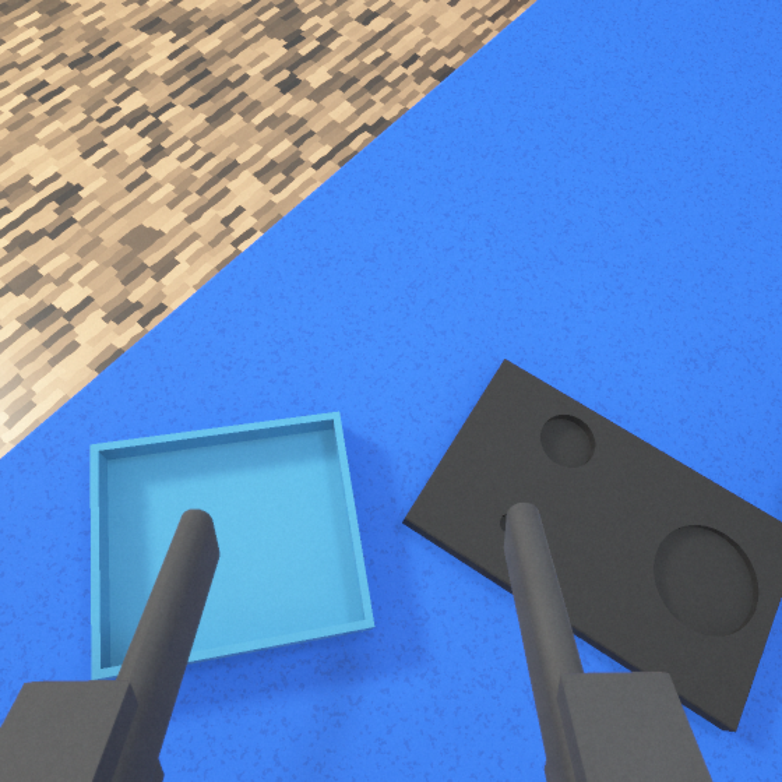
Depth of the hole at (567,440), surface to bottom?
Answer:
Around 5 mm
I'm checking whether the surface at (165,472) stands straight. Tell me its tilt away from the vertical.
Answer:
Around 90°
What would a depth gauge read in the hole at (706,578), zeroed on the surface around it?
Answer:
Around 3 mm
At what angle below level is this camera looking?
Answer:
Around 66°
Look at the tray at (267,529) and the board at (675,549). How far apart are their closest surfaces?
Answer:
Around 17 mm
